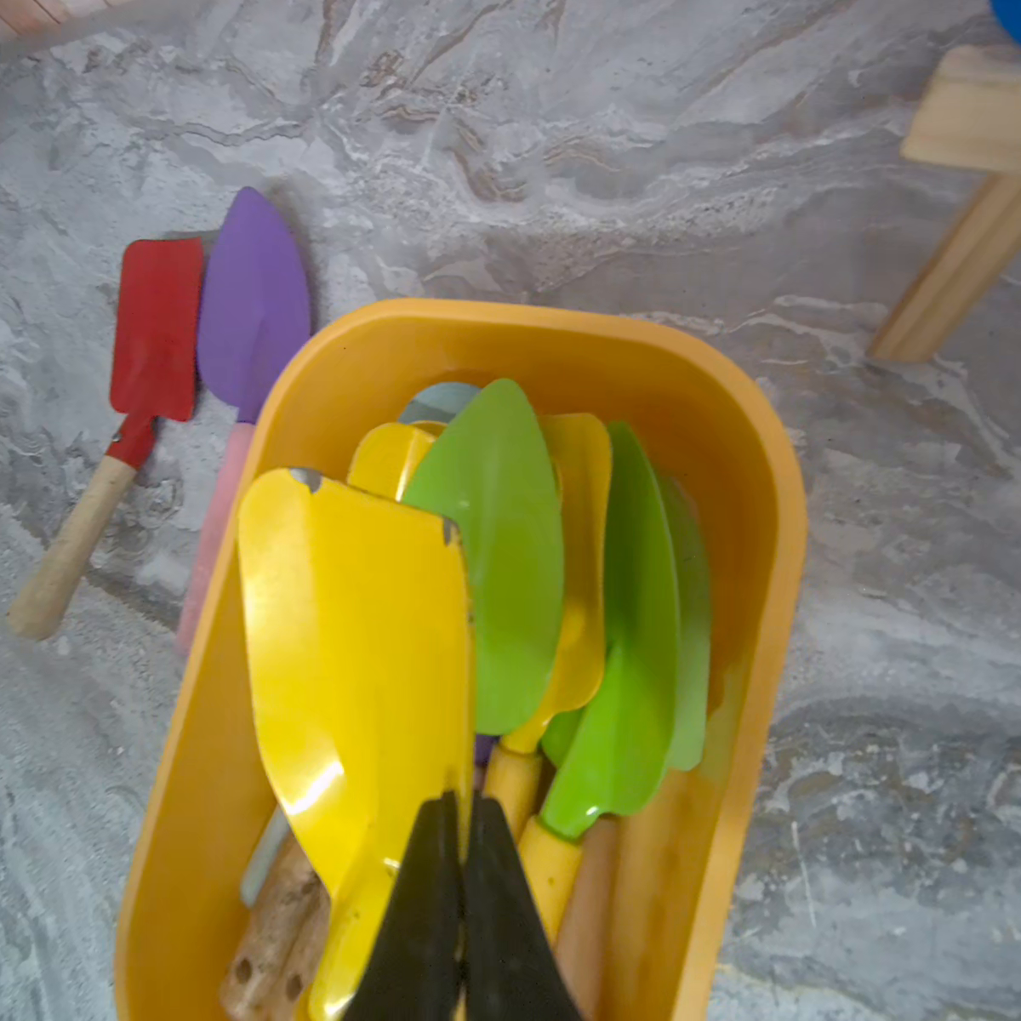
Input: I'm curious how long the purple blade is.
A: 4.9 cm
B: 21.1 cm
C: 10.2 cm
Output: C
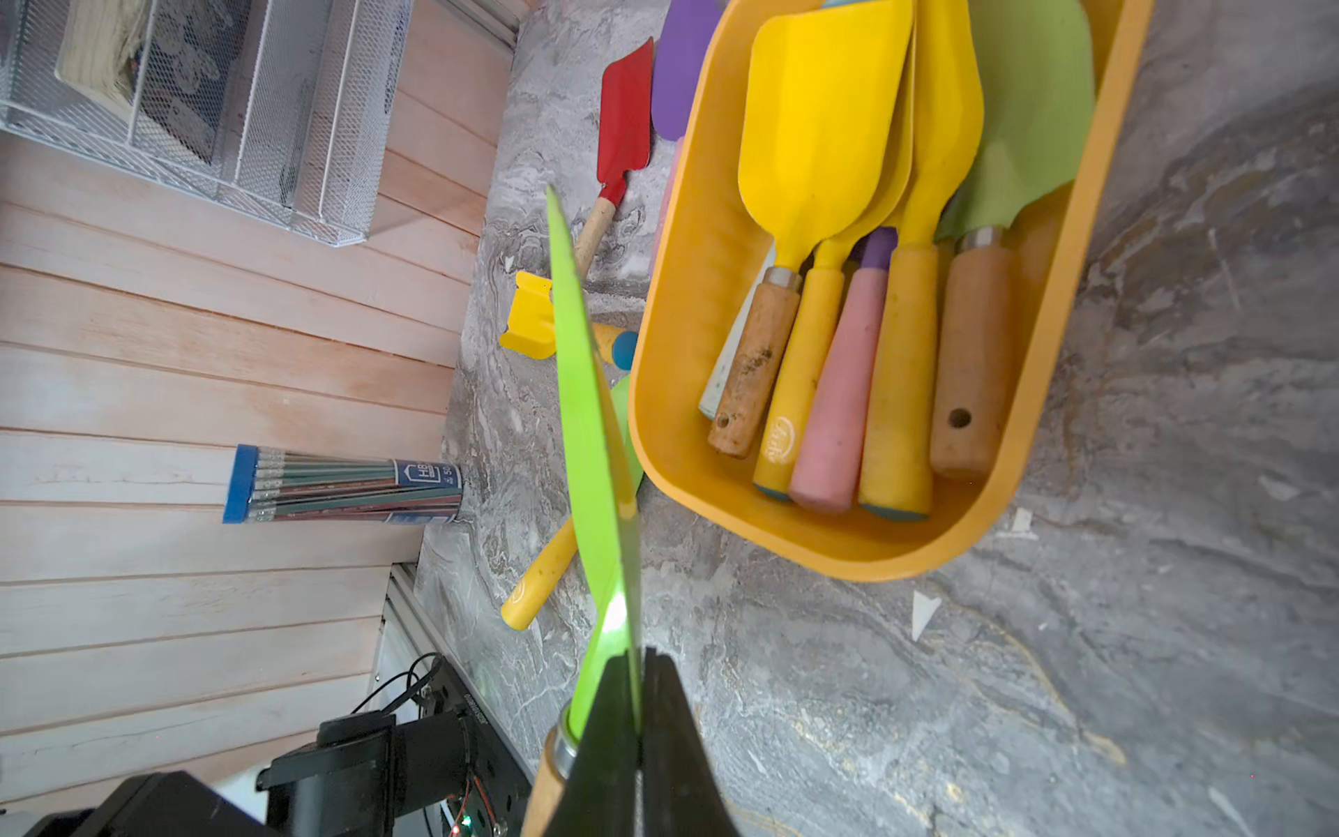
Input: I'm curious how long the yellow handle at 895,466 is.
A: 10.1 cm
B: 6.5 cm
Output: A
